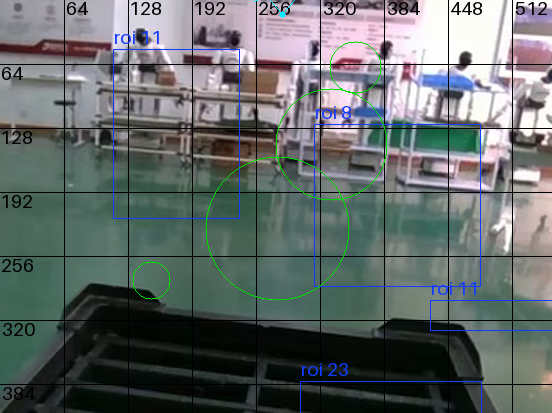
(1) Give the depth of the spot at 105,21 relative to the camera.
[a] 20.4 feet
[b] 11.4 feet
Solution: a
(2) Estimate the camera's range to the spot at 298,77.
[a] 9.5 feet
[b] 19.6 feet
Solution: b
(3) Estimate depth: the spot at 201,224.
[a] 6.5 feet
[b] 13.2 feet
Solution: b
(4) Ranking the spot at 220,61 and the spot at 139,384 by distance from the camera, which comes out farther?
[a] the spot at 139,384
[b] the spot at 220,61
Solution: b
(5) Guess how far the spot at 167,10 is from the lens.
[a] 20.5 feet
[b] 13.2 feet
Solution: a
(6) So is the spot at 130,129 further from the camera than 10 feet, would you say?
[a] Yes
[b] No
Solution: a
